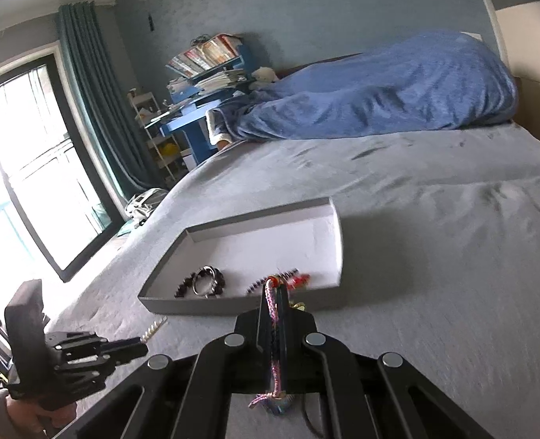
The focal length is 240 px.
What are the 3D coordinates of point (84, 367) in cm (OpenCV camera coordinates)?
(-17.6, 13.5, 14.4)

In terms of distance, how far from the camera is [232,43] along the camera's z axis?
1406 mm

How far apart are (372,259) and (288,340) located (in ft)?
0.789

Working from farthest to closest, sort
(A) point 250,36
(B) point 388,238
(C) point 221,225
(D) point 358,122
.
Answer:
1. (A) point 250,36
2. (D) point 358,122
3. (C) point 221,225
4. (B) point 388,238

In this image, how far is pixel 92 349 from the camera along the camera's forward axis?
19.0 cm

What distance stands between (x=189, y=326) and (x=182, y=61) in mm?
1964

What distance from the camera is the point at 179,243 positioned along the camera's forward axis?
0.442 metres

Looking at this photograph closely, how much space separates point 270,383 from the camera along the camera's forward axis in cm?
6.6

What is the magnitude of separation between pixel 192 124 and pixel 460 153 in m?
2.004

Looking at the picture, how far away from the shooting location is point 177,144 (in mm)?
2239

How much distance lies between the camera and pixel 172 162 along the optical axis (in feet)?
7.258

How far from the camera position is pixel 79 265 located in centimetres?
163.6

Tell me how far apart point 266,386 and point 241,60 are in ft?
6.079

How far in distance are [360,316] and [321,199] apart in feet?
0.683

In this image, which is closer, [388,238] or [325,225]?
[388,238]

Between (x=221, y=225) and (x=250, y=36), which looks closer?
(x=221, y=225)

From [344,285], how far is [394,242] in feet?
0.322

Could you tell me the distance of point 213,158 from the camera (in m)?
0.953

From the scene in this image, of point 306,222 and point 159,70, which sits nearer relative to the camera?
point 306,222

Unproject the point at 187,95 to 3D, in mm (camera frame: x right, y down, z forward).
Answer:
(-677, -1031, 1735)

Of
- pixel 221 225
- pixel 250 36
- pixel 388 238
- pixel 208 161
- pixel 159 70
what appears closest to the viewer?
pixel 388 238

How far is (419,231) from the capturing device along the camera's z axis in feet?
0.969

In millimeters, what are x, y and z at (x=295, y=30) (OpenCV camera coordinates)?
(173, -1351, 1342)
